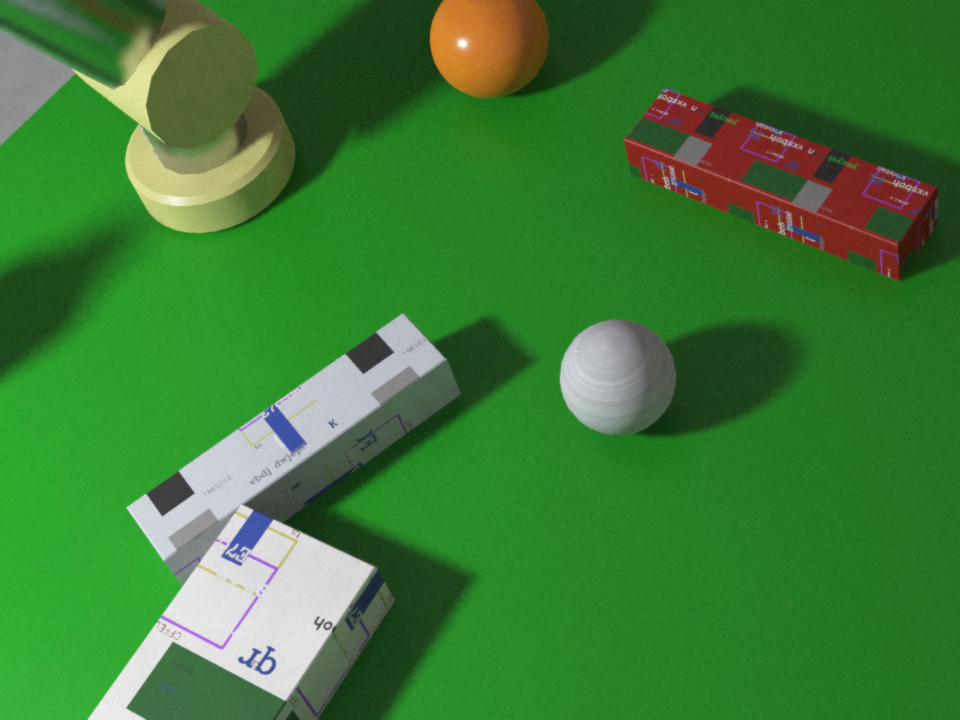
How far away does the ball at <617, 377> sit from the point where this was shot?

The ball at <617, 377> sits about 35.9 inches away.

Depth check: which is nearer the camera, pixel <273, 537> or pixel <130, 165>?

Pixel <273, 537> is closer.

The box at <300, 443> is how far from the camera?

37.6 inches, roughly.

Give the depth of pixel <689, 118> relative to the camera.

About 40.7 inches from the camera.

